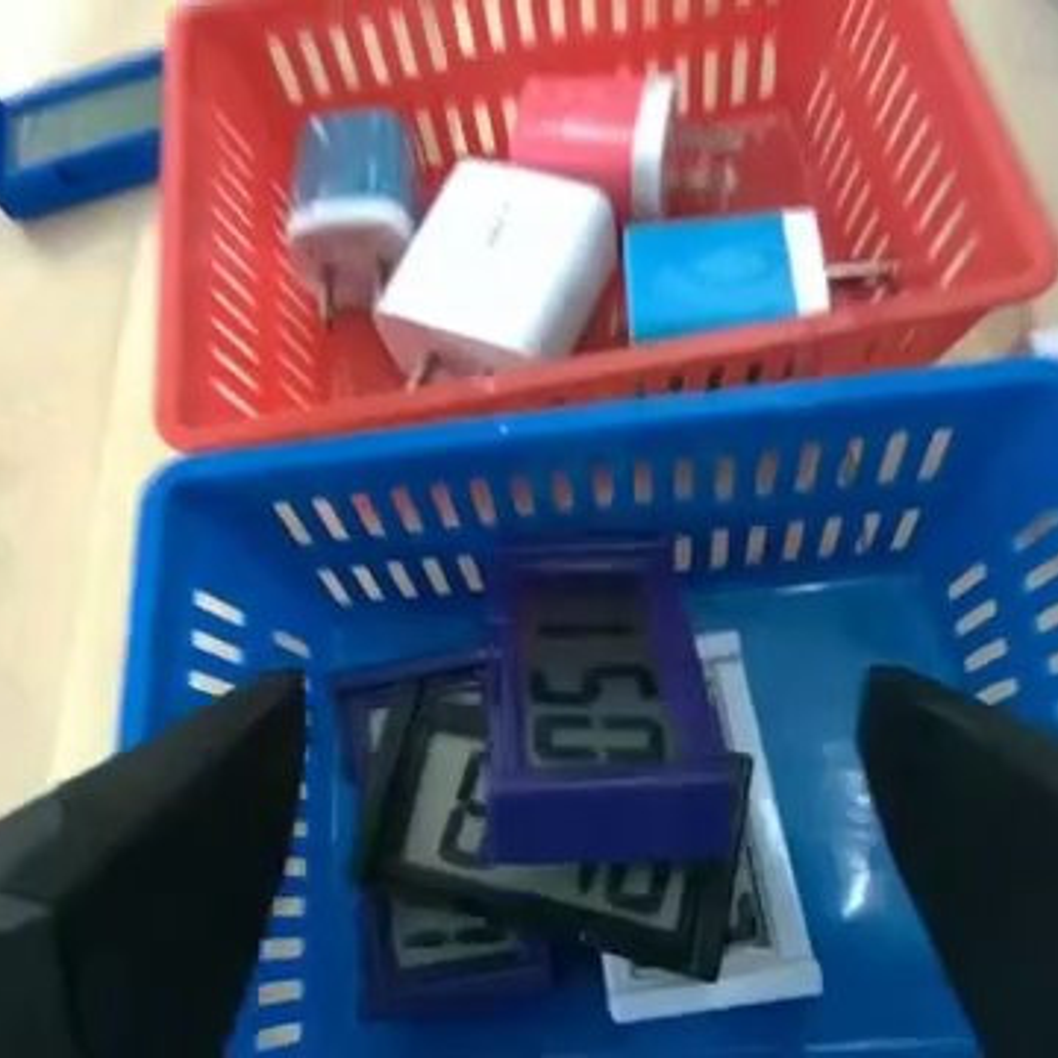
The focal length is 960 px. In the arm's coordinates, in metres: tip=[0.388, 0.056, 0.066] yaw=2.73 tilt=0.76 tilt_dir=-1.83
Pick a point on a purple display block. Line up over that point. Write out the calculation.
Purple display block: pixel (615, 774)
Spot straight below the gripper: (606, 752)
Offset right in the image ≈ 0.001 m
Offset up in the image ≈ -0.003 m
Image right, in the arm's axes = (cos(yaw), sin(yaw)) = (cos(2.73), sin(2.73)) = (-0.916, 0.400)
Image up, in the arm's axes = (-sin(yaw), cos(yaw)) = (-0.400, -0.916)
Move = offset right × image right + offset up × image up = 0.001 × (-0.916, 0.400) + (-0.003) × (-0.400, -0.916) = (0.000, 0.003) m
Goal = tip + move = (0.388, 0.056) + (0.000, 0.003) = (0.388, 0.059) m
Distance to move = √(0.000² + 0.003²) = 0.003 m
Lined up already (within 0.02 m)? 0.003 < 0.02, so yes
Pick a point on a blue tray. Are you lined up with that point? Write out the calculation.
Blue tray: pixel (894, 512)
Spot straight below the gripper: (606, 752)
Offset right in the image ≈ 0.054 m
Offset up in the image ≈ 0.047 m
Image right, in the arm's axes = (cos(yaw), sin(yaw)) = (cos(2.73), sin(2.73)) = (-0.916, 0.400)
Image up, in the arm's axes = (-sin(yaw), cos(yaw)) = (-0.400, -0.916)
Move = offset right × image right + offset up × image up = 0.054 × (-0.916, 0.400) + 0.047 × (-0.400, -0.916) = (-0.068, -0.021) m
Goal = tip + move = (0.388, 0.056) + (-0.068, -0.021) = (0.320, 0.035) m
Distance to move = √((-0.068)² + (-0.021)²) = 0.071 m
Lined up (within 0.02 m)? 0.071 ≥ 0.02, so no
